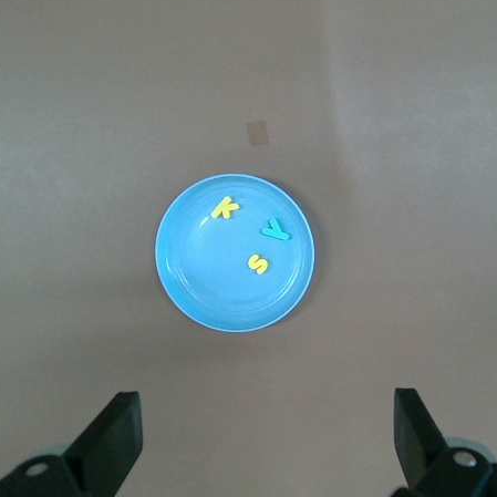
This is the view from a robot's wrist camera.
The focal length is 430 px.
Query: What's the lateral misalignment of the blue plate @ (205, 281) relative to the jaws?
Result: left: 108 millimetres
Query: Would the blue plate @ (205, 281) remain out ahead of the end effector after it moves 200 millimetres forward? (Y/N)
Result: Y
